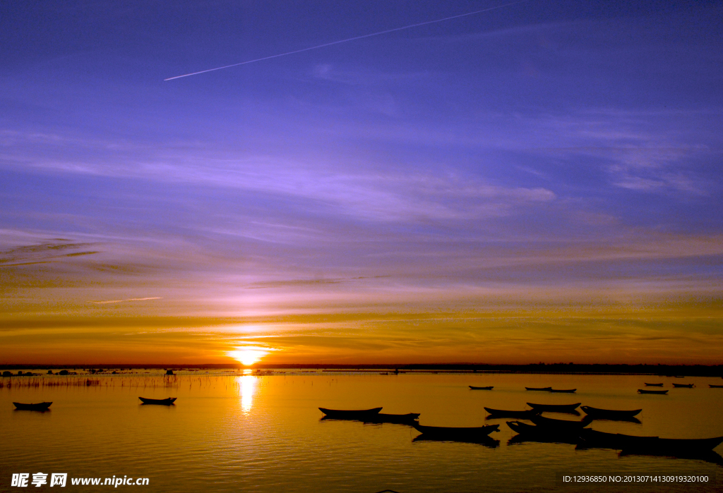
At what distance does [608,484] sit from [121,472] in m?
23.5

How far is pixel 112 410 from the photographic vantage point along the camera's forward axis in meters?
53.5

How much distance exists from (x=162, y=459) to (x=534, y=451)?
2200 cm

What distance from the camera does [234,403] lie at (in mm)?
63594

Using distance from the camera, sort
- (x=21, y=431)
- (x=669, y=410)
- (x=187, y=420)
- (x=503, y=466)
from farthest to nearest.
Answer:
(x=669, y=410) → (x=187, y=420) → (x=21, y=431) → (x=503, y=466)

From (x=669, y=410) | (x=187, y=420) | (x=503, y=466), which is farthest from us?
(x=669, y=410)

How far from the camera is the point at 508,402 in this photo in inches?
2611

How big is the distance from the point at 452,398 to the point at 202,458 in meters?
47.5

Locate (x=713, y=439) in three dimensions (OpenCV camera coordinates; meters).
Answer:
(20.67, 11.32, 31.67)

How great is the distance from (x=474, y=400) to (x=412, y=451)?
36761 millimetres

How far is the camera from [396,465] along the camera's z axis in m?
28.8

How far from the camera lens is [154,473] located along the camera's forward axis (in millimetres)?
26188

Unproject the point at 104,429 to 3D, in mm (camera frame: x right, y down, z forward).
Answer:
(-19317, 13764, 40594)

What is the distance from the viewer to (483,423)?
46.4 m

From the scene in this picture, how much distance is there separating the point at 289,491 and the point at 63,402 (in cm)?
4965

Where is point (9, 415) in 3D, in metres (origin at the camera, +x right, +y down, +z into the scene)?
(-31.22, 15.03, 47.84)

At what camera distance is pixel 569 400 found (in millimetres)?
70125

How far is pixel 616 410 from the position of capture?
174 ft

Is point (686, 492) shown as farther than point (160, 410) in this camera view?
No

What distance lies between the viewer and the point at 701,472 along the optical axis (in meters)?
28.5

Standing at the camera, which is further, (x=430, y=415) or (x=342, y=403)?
(x=342, y=403)

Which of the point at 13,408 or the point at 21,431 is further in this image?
the point at 13,408

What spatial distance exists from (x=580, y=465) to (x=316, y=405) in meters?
37.1
